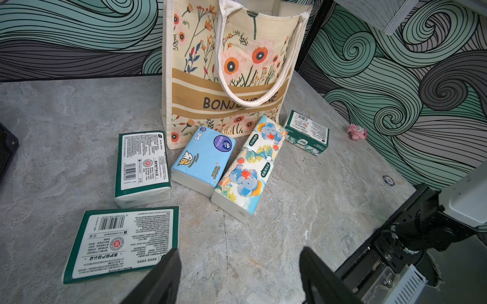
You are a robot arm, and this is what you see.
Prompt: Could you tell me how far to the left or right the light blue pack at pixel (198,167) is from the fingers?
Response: 3.4 inches left

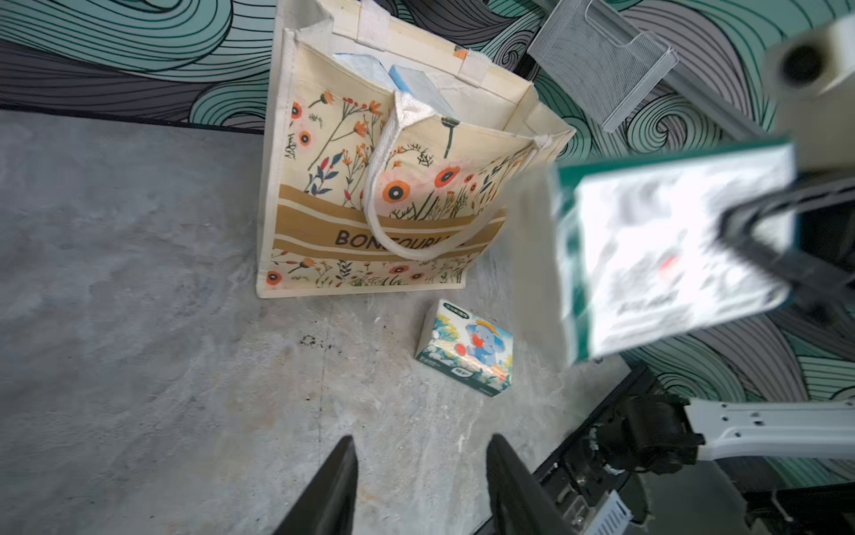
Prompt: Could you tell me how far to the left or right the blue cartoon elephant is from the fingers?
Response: 4.0 inches right

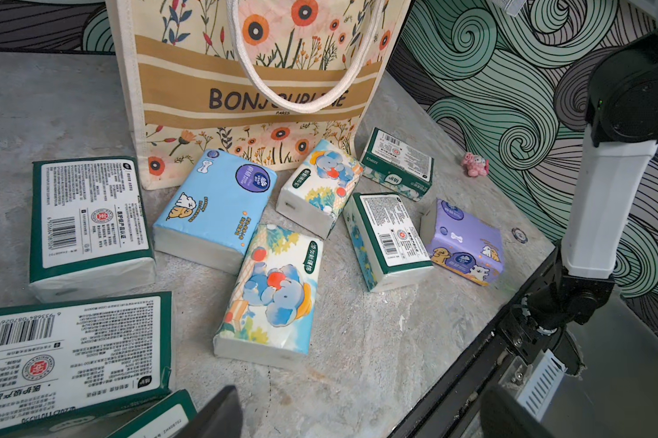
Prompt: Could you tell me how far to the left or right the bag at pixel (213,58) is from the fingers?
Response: 6.3 inches left

